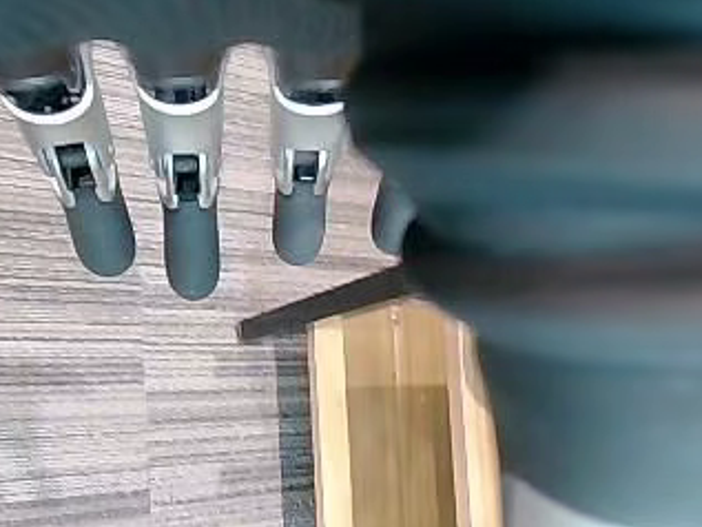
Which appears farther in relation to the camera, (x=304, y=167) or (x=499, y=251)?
(x=304, y=167)

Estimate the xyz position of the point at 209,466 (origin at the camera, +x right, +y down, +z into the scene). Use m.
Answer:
(-0.130, 0.188, 0.593)

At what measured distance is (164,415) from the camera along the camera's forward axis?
578mm

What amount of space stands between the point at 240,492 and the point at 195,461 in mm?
56

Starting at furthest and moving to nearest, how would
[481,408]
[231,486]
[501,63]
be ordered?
[231,486] > [481,408] > [501,63]

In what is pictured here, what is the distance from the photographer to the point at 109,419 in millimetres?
546

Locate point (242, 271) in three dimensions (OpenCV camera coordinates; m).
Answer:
(-0.107, 0.007, 0.658)

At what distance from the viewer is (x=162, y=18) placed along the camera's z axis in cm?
8.1

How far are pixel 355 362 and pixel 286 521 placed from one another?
0.18 metres

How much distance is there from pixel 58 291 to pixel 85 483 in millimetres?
168

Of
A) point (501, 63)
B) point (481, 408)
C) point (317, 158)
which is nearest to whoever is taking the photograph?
point (501, 63)

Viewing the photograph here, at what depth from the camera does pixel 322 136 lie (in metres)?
0.15

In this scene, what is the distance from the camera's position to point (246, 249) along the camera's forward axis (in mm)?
665

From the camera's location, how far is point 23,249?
53.3 centimetres

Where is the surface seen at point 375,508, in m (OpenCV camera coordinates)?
(0.022, 0.213, 0.572)

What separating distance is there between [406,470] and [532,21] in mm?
580

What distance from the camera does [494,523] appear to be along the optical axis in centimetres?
43.0

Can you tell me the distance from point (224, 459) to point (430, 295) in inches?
22.93

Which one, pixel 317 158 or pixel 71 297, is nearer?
pixel 317 158

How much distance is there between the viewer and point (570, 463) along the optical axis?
64mm

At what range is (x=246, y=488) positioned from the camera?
2.006 feet

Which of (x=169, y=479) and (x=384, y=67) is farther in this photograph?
(x=169, y=479)

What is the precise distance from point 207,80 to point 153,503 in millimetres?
522
